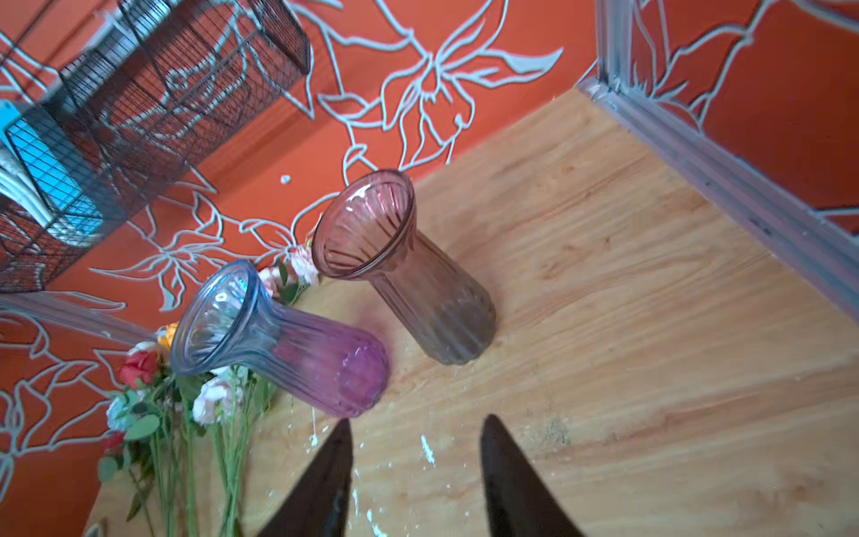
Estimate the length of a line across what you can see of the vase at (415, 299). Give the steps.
Physical size ~ 21.9 cm
Opposite edges: (342, 192), (459, 363)
Apparent size = sqrt((459 - 342)**2 + (363 - 192)**2) = 207 px
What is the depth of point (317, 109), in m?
0.512
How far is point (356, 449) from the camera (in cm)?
38.0
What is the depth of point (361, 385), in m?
0.378
